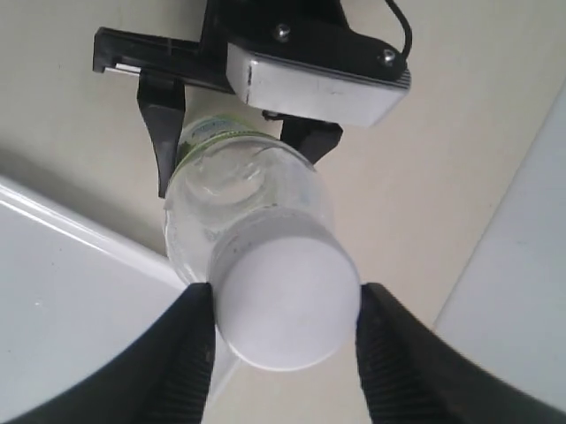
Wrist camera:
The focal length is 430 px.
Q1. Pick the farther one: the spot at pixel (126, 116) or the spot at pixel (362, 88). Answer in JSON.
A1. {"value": "spot at pixel (126, 116)"}

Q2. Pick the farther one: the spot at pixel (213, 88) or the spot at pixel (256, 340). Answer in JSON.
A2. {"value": "spot at pixel (213, 88)"}

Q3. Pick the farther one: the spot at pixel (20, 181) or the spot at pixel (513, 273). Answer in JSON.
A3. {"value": "spot at pixel (513, 273)"}

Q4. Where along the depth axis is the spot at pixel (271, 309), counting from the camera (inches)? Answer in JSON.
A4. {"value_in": 4.1}

